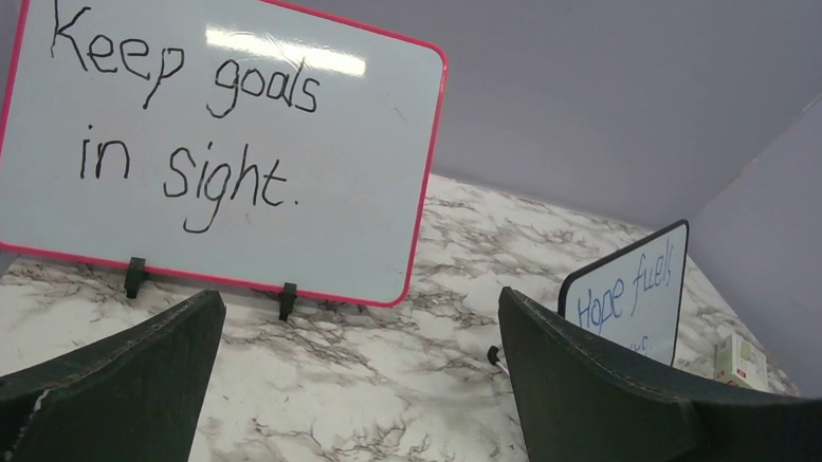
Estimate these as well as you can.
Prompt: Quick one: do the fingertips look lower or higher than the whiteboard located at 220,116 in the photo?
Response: Lower

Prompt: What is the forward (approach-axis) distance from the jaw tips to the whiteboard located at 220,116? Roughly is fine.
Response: Approx. 12 in

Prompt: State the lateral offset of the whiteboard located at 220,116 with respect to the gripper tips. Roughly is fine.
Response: 6 in left

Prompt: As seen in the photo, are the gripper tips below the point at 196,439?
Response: No

